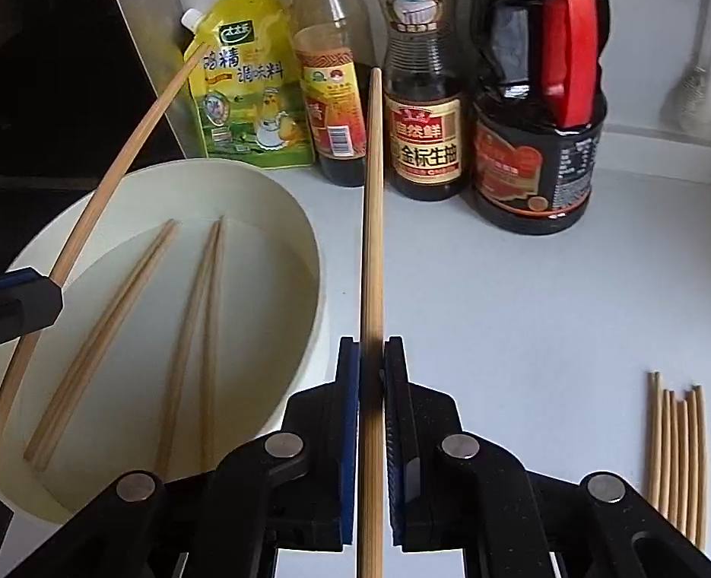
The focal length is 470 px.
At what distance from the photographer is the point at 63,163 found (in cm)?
49.5

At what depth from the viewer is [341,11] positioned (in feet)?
0.963

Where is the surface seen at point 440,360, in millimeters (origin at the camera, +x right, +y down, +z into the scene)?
(55, 47, 301)

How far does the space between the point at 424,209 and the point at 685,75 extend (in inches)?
10.36

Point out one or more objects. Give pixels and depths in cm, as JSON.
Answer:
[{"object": "counter", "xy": [592, 307], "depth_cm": 30.1}]

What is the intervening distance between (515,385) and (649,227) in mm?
187

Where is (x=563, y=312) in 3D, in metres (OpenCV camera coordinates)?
(0.144, 0.018, 0.304)

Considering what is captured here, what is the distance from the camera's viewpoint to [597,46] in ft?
0.729

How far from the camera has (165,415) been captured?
279 mm

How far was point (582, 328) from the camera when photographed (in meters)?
0.294

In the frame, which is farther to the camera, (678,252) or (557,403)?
(678,252)

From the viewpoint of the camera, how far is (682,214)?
333 millimetres

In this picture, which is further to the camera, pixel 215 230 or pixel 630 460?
pixel 215 230

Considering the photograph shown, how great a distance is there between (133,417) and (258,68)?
0.318 metres

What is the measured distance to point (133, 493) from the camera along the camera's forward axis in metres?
0.066

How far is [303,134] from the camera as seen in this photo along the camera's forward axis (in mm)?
426

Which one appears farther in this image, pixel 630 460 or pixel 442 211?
pixel 442 211

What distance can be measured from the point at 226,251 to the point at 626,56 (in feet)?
1.198
